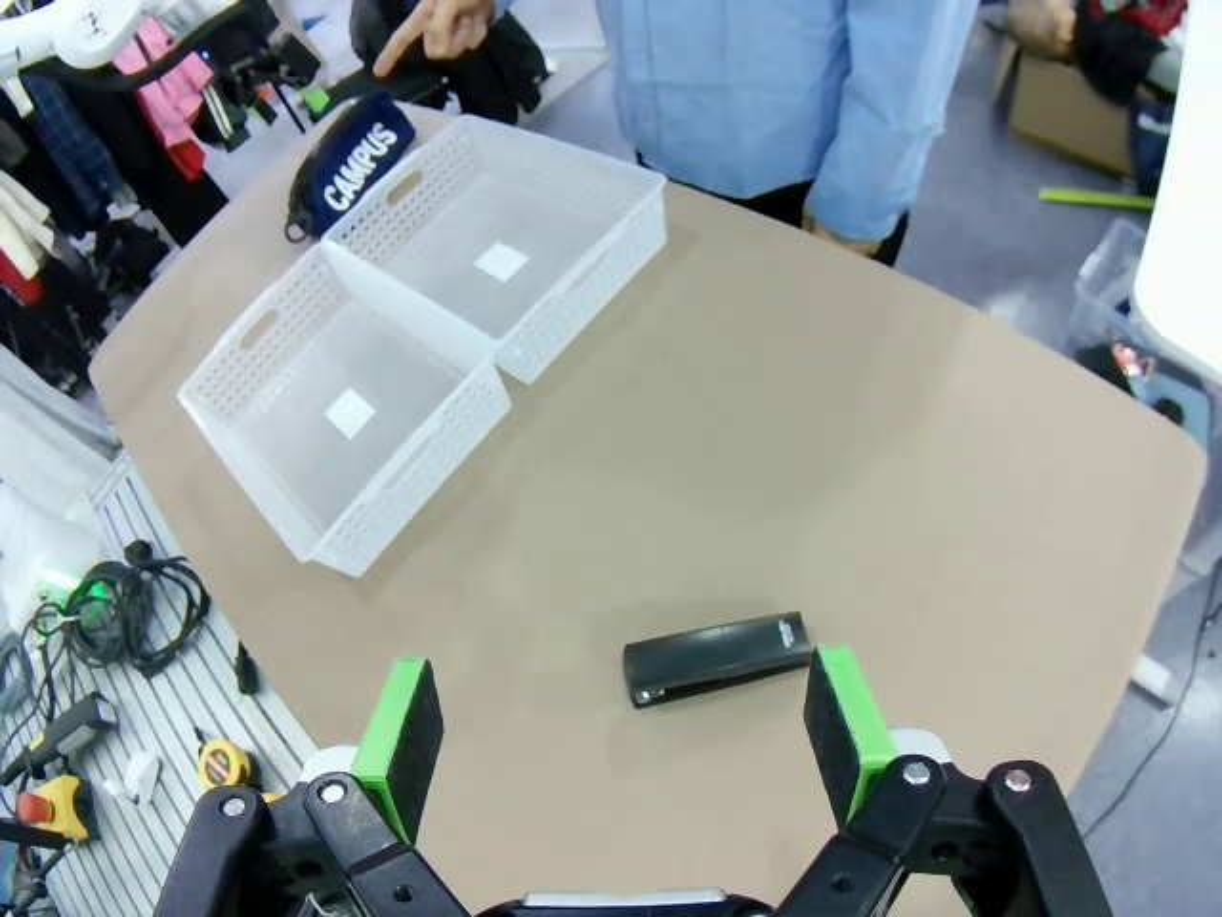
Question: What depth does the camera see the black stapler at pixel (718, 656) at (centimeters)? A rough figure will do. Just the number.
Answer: 40

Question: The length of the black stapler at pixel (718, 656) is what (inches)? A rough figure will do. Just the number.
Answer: 4

